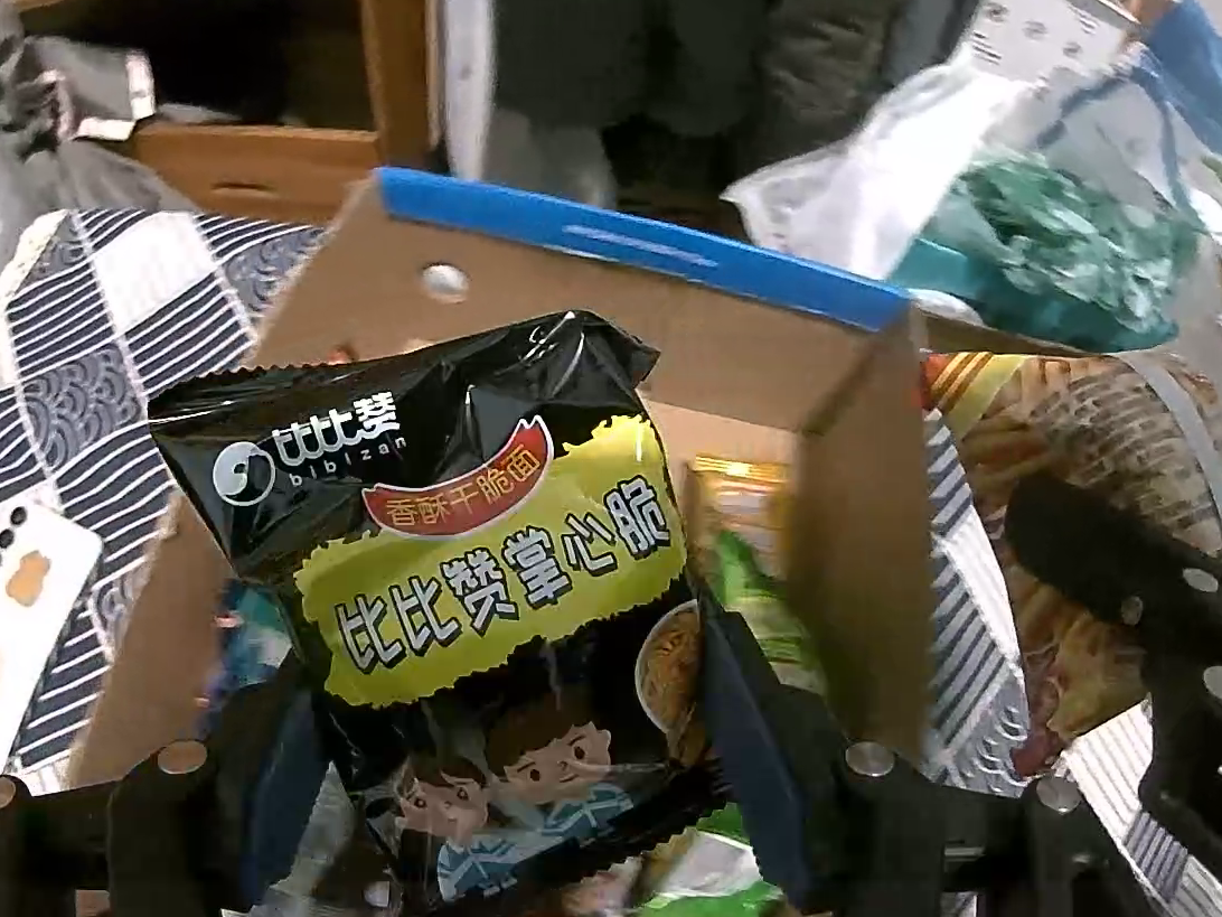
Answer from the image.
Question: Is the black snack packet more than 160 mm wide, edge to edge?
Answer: No.

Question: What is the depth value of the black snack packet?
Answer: 105 mm.

